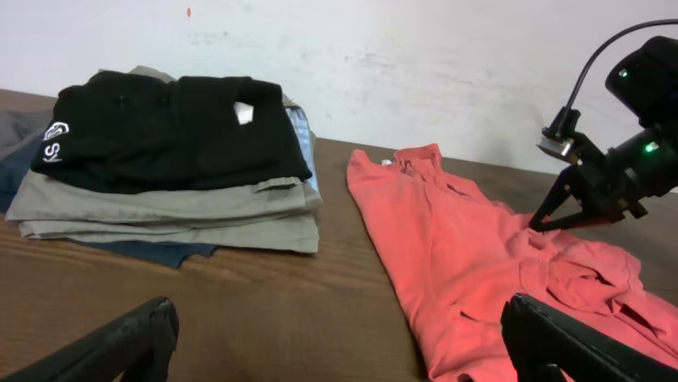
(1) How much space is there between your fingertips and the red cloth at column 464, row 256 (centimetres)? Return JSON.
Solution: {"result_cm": 33.1}
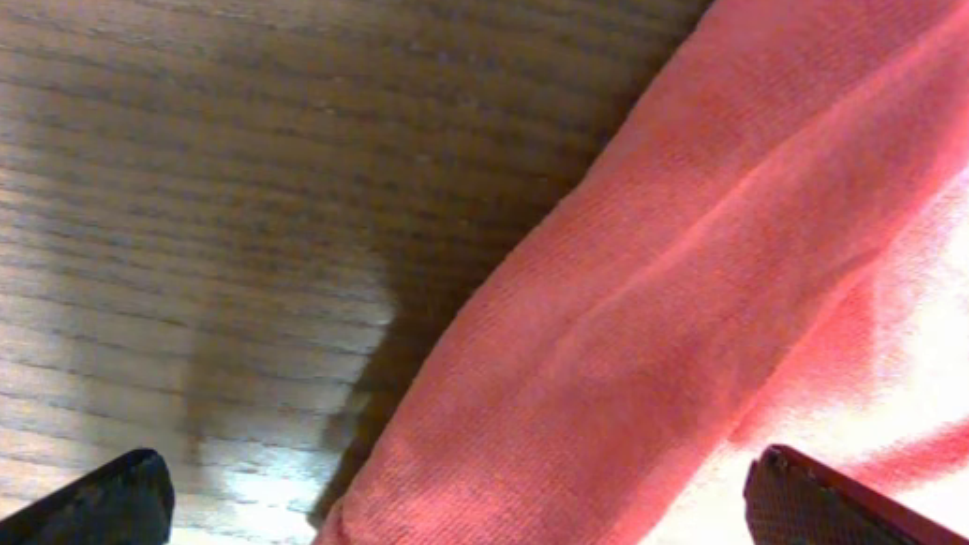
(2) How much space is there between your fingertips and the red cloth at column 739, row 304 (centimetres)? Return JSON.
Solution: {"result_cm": 5.2}
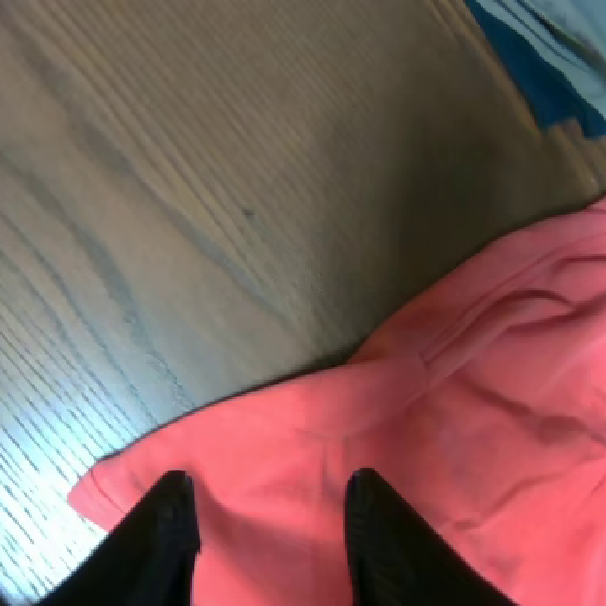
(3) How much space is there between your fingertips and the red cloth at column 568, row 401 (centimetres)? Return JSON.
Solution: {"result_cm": 26.6}
